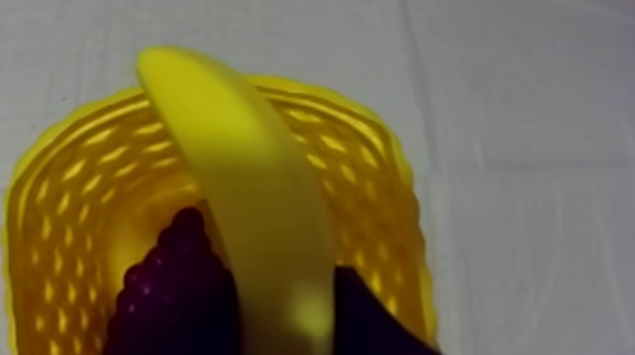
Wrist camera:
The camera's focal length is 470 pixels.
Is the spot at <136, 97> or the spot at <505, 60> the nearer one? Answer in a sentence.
Between the spot at <136, 97> and the spot at <505, 60>, the one more in the foreground is the spot at <136, 97>.
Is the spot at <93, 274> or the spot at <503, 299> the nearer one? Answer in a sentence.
Between the spot at <93, 274> and the spot at <503, 299>, the one more in the foreground is the spot at <93, 274>.
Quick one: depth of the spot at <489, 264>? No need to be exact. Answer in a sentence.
Measured from the camera, the spot at <489, 264> is 312 millimeters away.
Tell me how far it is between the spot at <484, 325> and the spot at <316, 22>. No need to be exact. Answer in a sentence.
Between the spot at <484, 325> and the spot at <316, 22>, the distance is 253 millimeters.
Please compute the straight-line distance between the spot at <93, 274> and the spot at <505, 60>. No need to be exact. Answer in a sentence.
The spot at <93, 274> and the spot at <505, 60> are 353 millimeters apart.
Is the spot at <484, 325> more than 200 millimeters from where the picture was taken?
Yes.
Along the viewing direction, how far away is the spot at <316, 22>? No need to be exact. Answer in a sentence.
The spot at <316, 22> lies at roughly 342 millimeters from the camera.
